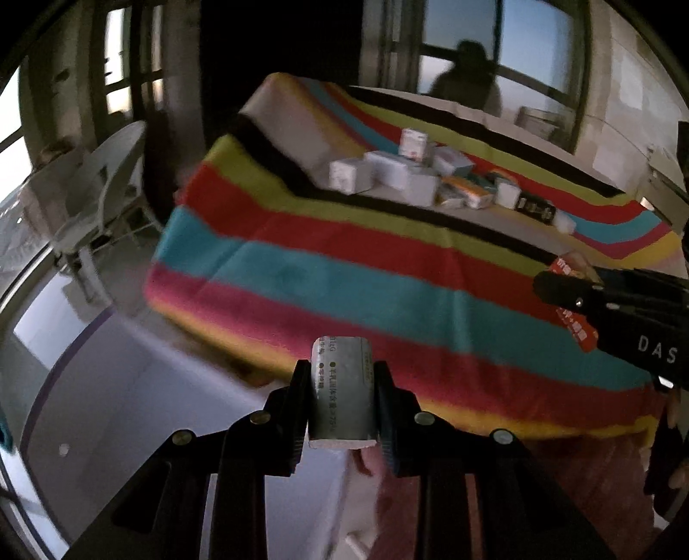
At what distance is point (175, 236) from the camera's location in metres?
0.211

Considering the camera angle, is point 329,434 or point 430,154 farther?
point 430,154

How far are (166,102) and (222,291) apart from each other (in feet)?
4.192

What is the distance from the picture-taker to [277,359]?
0.503 feet

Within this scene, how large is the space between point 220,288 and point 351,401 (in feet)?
0.469

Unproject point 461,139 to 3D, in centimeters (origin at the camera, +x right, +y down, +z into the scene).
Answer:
(25.5, -33.2, 44.8)

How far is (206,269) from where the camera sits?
20.2 cm

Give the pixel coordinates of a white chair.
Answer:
(103, 189)

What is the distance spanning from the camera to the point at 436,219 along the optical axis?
11.34 inches

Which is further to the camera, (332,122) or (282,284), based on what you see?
(332,122)

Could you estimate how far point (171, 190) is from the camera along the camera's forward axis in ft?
3.662

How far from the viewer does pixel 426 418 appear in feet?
0.246

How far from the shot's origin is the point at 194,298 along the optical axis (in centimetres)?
17.9

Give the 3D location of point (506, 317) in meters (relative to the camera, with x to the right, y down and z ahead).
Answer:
(0.134, 0.016, 0.185)

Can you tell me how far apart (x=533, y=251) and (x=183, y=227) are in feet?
1.294

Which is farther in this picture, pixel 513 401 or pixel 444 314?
pixel 444 314

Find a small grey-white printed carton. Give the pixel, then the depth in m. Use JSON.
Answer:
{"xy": [342, 390], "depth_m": 0.096}

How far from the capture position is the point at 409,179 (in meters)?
0.298

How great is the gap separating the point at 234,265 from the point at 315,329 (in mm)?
96
